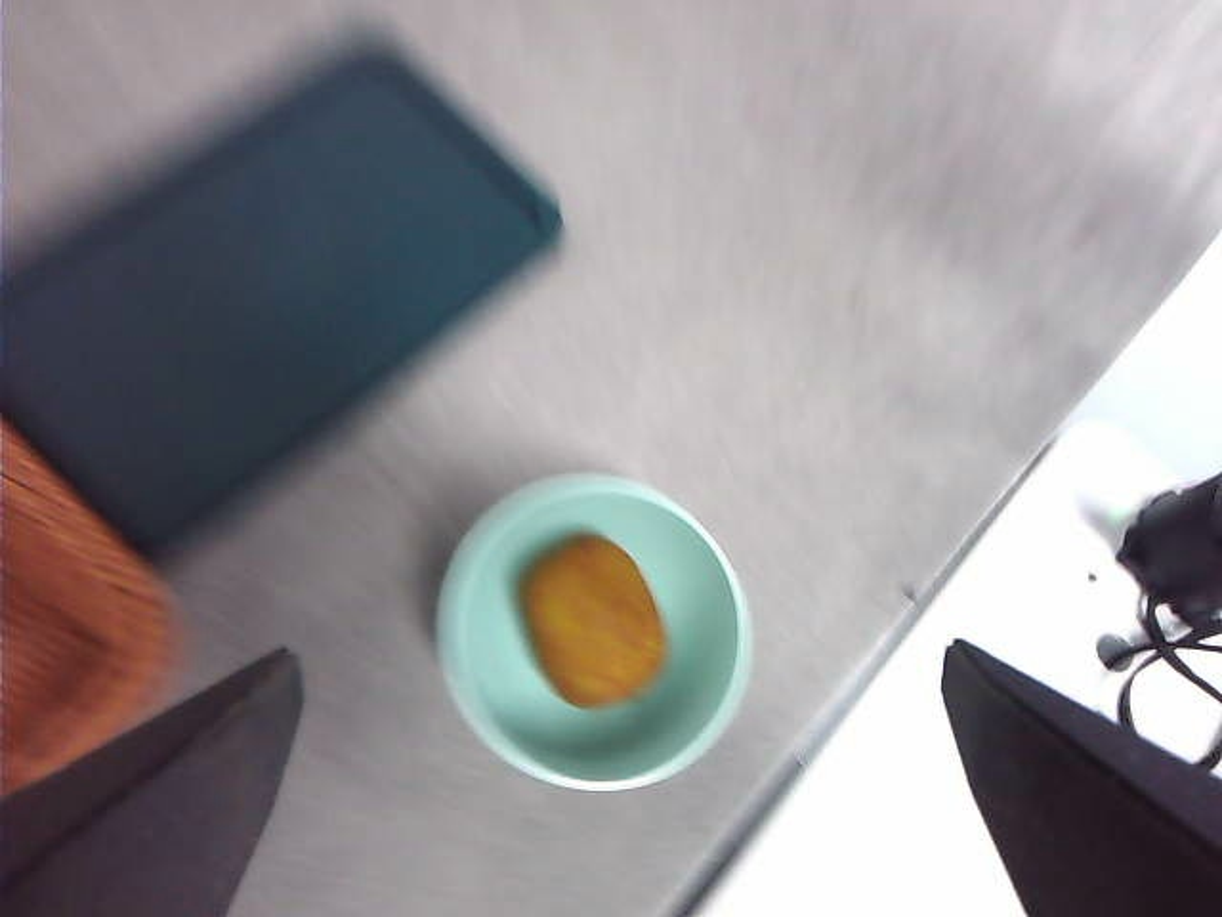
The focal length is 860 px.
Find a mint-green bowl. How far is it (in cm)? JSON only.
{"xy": [634, 744], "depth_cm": 35.4}
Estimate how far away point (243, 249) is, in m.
0.437
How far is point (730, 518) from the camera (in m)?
0.430
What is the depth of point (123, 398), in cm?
40.1
